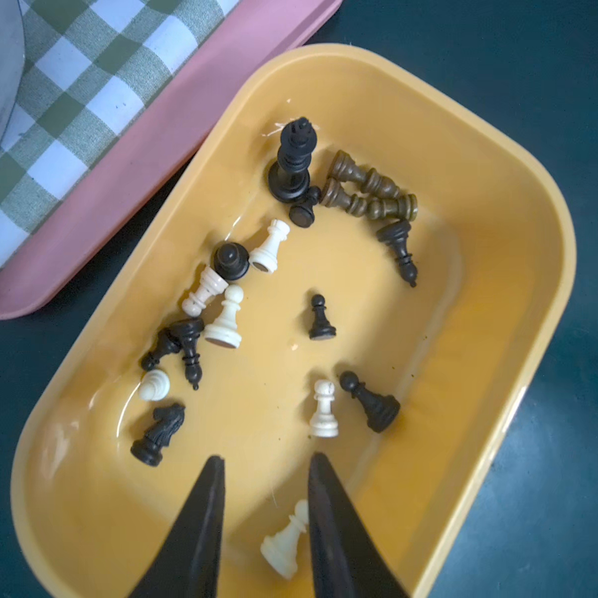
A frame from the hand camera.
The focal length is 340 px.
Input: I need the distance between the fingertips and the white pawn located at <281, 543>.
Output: 0.106 meters
